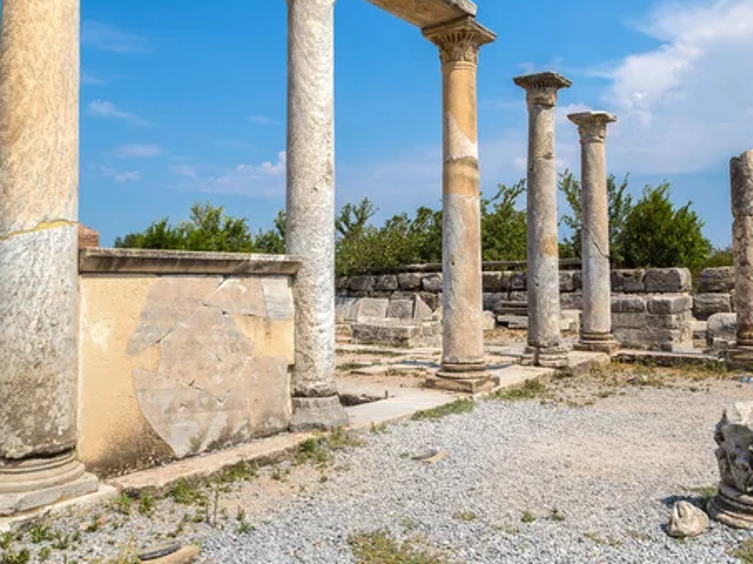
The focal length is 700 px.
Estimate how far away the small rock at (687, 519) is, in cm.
391.4
